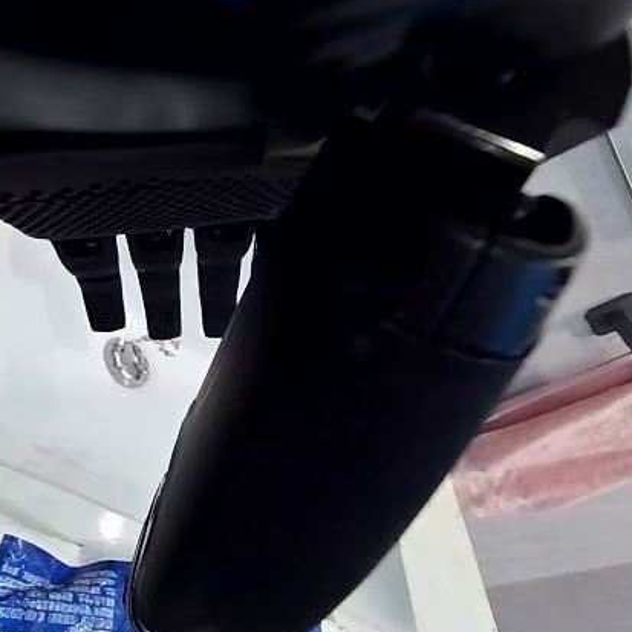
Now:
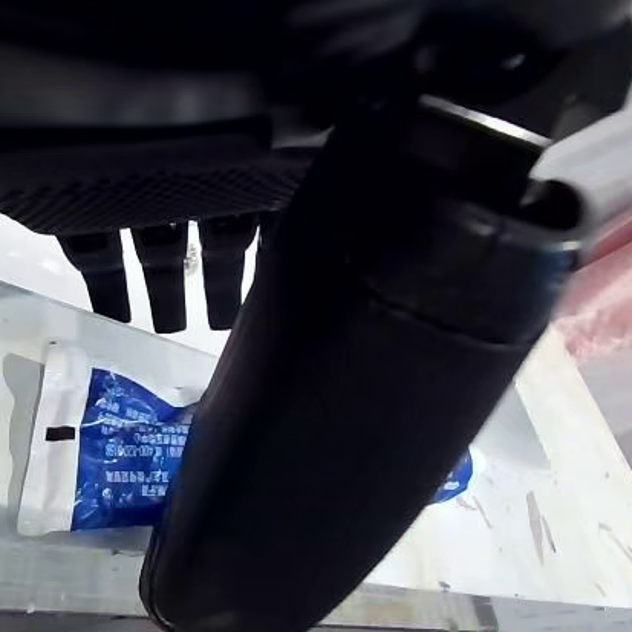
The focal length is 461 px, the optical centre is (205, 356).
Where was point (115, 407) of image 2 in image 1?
[14, 571]
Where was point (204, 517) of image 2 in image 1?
on the gripper
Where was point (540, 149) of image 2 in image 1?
on the gripper
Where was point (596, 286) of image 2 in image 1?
[503, 450]
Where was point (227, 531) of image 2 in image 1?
on the gripper
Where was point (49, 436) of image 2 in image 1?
out of view
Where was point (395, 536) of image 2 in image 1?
on the gripper
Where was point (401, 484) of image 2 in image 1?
on the gripper
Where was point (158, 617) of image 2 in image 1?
on the gripper
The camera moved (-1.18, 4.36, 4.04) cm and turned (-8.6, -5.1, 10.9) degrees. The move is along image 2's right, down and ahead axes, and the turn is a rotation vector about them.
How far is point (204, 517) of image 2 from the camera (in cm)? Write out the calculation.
Match in image 1: it moves with the camera, so can't triangulate
Estimated depth ≈ 6.2 cm
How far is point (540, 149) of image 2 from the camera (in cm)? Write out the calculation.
Match in image 1: it moves with the camera, so can't triangulate
Estimated depth ≈ 4.2 cm
